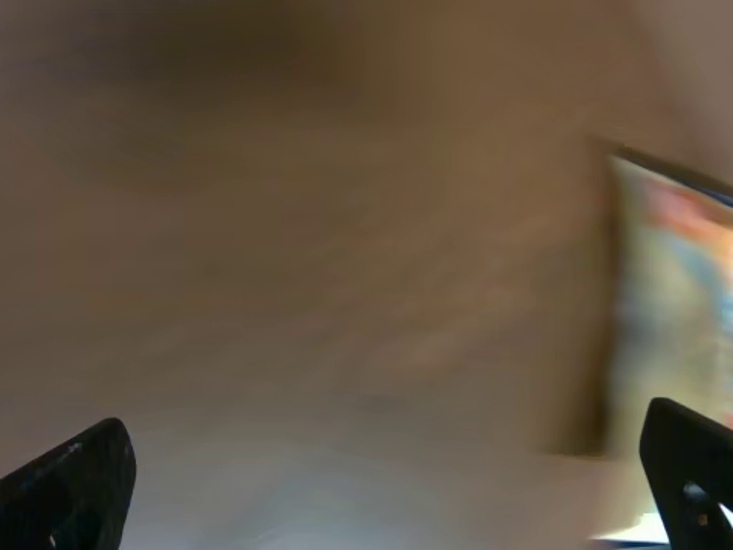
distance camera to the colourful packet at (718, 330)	12.6 inches.
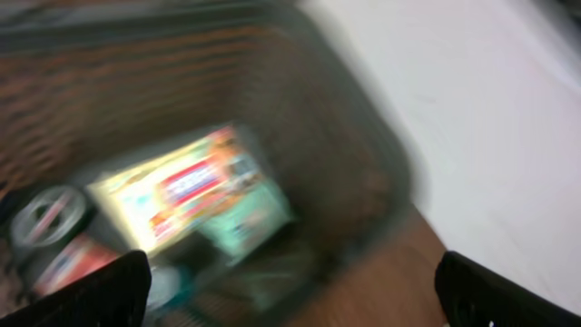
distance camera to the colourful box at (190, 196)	17.1 inches.
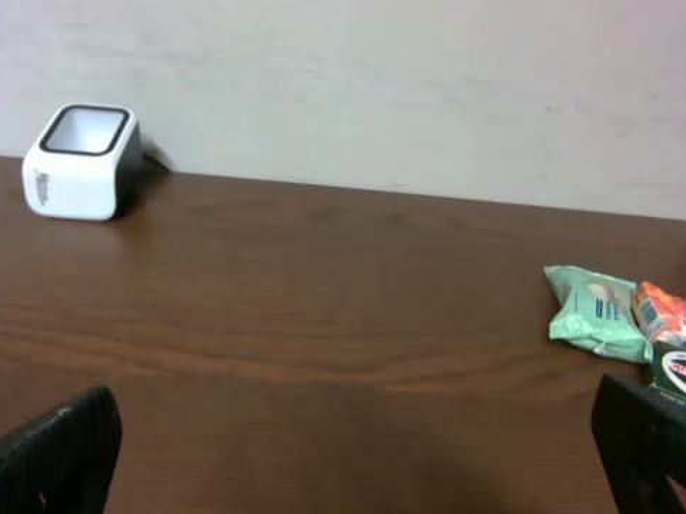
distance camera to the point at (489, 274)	18.4 inches.
